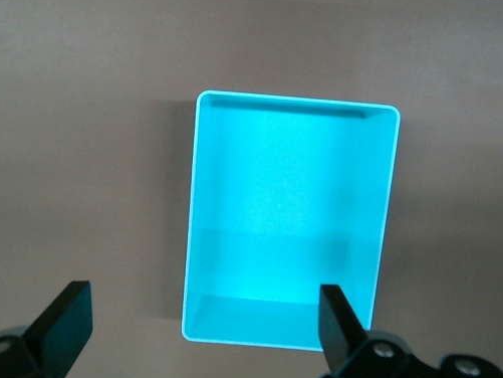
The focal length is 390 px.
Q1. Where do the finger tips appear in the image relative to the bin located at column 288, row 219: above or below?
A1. below

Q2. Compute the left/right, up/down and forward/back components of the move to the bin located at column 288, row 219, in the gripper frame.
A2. 9.5 cm to the right, 9.2 cm down, 40.4 cm forward

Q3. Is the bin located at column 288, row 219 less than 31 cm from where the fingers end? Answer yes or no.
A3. no

